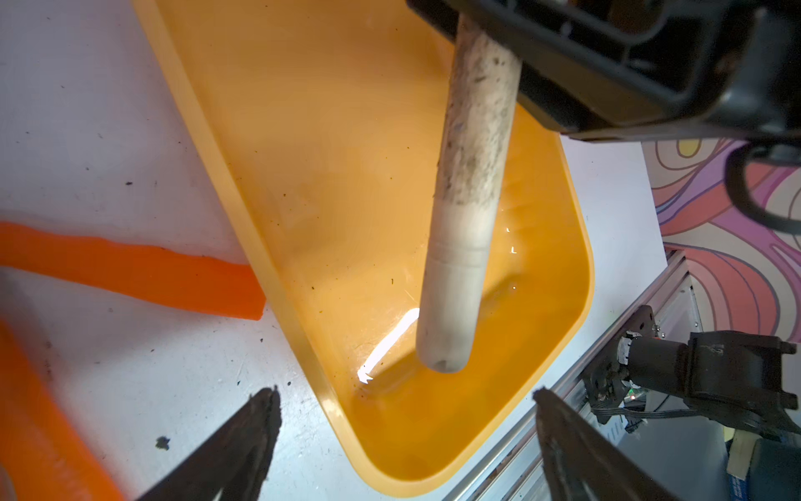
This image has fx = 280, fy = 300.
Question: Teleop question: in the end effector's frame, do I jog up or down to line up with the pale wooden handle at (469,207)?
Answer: Up

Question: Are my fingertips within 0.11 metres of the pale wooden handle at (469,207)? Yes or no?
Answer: Yes

